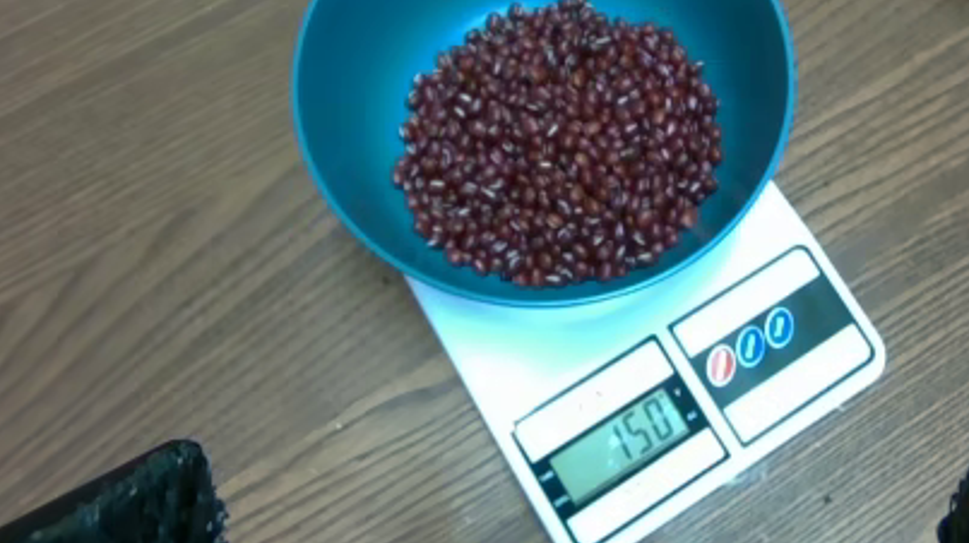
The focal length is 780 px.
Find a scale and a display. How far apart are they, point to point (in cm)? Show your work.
Scale: pixel (640, 390), depth ≈ 31.0 cm
Display: pixel (626, 440), depth ≈ 30.6 cm
Offset in the image plane ≈ 2.0 cm
Depth offset = 31.0 − 30.6 = 0.4 cm
Straight-line distance = √(offset in the image plane² + depth offset²) = √(2.0² + 0.4²) = 2.0 cm
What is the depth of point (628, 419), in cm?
30.8
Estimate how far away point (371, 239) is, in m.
0.249
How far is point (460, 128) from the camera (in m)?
0.312
